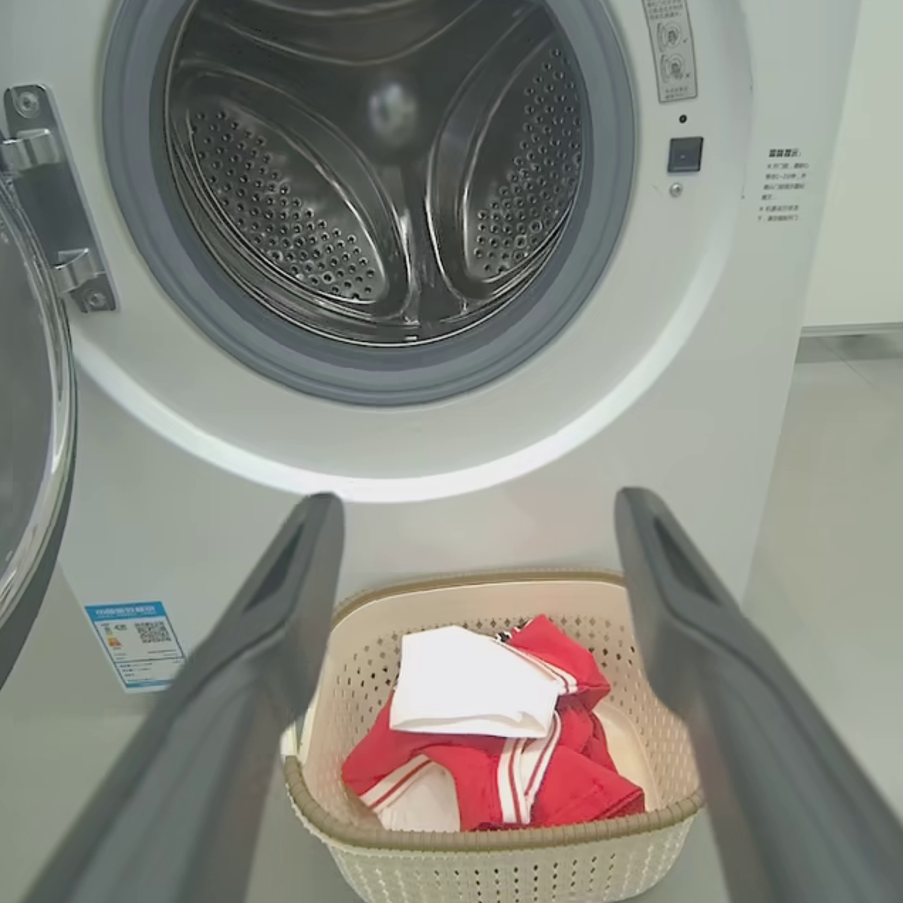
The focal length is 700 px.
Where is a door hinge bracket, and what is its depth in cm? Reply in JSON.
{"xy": [34, 151], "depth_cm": 41.6}
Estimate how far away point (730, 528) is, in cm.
60.3
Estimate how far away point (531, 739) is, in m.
0.50
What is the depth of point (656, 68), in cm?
42.5
